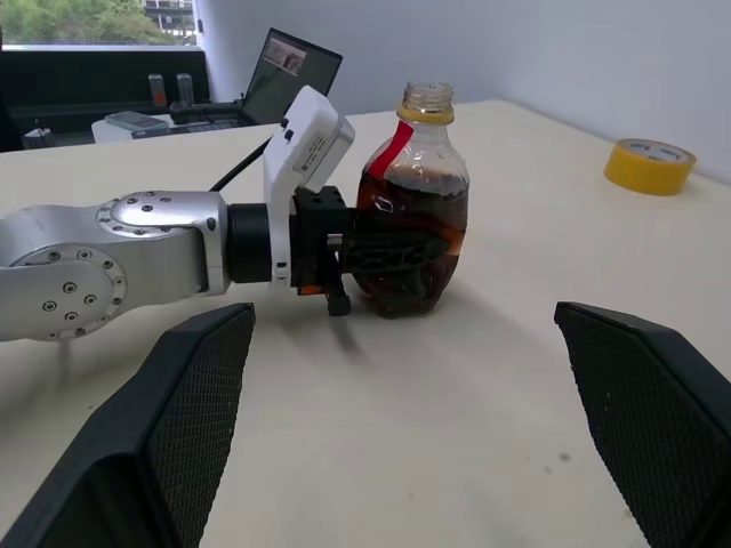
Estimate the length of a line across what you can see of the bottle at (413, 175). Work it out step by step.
Actual span ≈ 14.4 cm
Endpoints: (409, 312), (416, 83)
Span in pixels = √((416 - 409)² + (312 - 83)²) = 229 px
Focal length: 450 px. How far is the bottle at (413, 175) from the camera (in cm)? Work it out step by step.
Depth = focal length · actual span / span in pixels = 450 · 14.4 / 229 = 28.3 cm
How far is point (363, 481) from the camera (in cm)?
21.3
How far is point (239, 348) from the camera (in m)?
0.093
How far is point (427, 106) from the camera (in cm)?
24.8
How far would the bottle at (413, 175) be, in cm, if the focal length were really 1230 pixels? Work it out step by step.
Depth = focal length · actual span / span in pixels = 1230 · 14.4 / 229 = 77.3 cm
